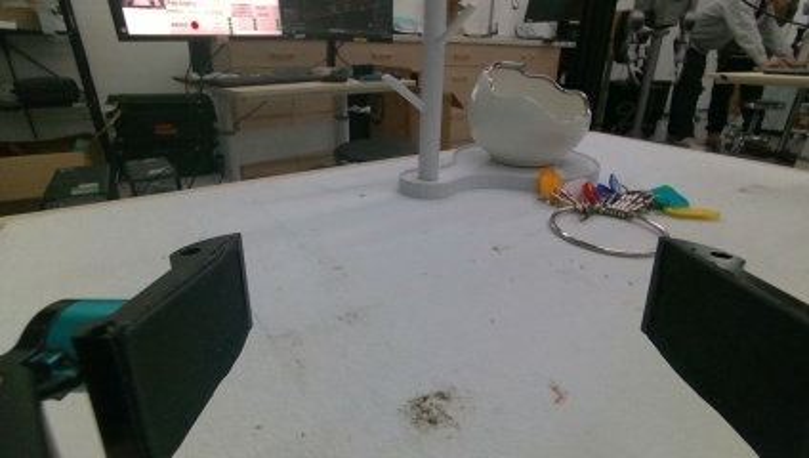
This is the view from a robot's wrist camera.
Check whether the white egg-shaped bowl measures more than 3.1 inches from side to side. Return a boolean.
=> true
